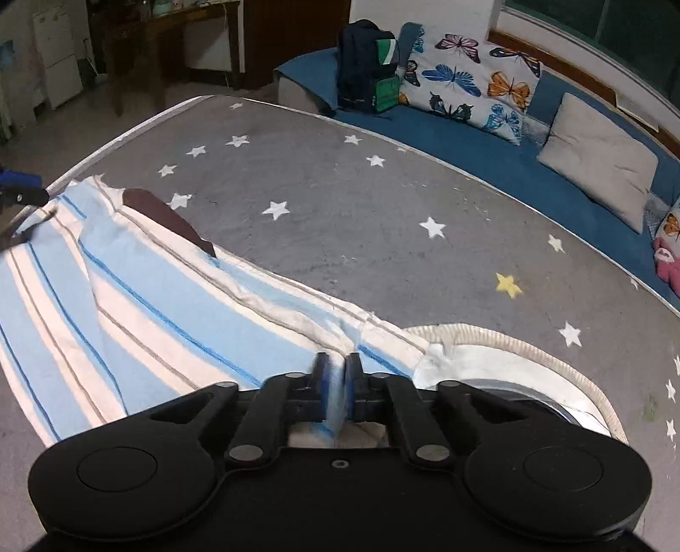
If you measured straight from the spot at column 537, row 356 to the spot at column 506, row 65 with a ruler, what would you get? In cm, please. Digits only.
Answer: 142.1
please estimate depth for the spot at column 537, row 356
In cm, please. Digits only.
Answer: 20.1
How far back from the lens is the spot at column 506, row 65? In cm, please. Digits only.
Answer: 103.2
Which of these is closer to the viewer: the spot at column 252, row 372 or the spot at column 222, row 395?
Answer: spot at column 222, row 395
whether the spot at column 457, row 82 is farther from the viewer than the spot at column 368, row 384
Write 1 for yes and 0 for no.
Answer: 1
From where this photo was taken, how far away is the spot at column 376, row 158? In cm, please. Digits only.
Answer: 33.6
